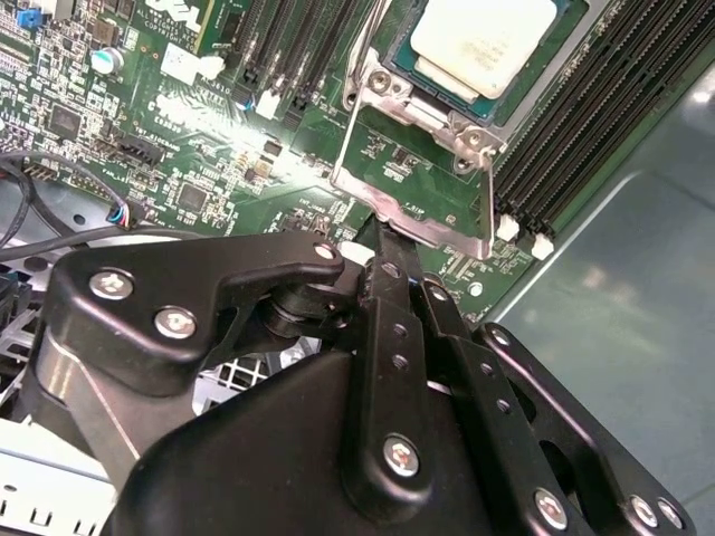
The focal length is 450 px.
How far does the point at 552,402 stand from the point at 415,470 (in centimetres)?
5.6

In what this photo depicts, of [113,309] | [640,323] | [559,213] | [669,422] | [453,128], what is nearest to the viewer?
[113,309]

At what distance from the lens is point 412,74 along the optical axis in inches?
6.78

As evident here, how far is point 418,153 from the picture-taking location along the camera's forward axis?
0.638ft

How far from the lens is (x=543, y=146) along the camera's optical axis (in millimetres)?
192

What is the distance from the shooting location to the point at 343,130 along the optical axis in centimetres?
18.9

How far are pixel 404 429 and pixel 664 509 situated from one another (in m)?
0.06

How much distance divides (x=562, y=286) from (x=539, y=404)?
0.12 meters

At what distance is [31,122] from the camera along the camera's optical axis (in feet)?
0.61

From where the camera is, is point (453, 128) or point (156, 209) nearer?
point (453, 128)

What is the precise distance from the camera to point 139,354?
0.06 meters

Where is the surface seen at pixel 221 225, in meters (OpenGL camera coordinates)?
(-0.064, 0.020, -0.212)

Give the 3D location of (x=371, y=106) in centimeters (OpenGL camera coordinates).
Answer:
(0.7, 6.6, -18.3)

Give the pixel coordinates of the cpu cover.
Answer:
(415, 216)

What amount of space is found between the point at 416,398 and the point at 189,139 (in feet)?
0.53

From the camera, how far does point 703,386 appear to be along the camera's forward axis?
0.13m

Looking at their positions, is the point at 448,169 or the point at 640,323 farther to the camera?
the point at 448,169

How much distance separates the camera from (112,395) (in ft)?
0.21
